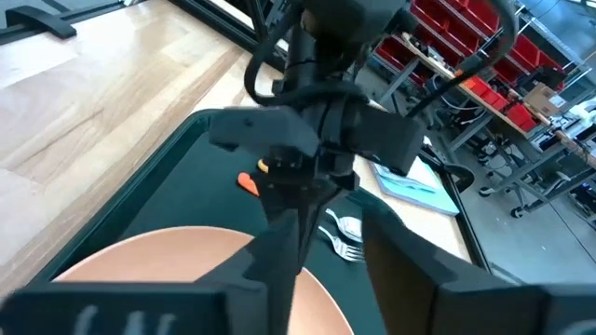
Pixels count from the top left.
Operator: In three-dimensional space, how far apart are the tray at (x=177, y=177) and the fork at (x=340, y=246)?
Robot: Roughly 8.1 inches in a straight line.
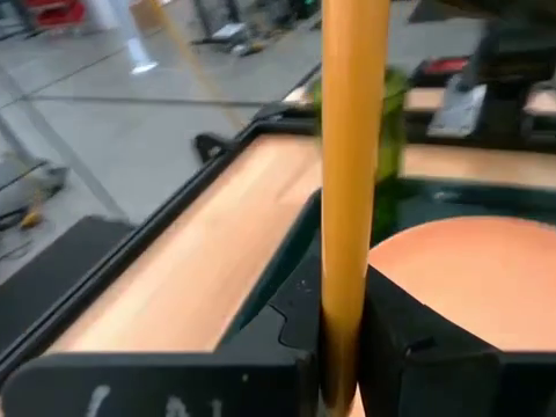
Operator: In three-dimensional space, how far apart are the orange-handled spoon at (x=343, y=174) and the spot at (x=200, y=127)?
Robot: Roughly 117.8 inches in a straight line.
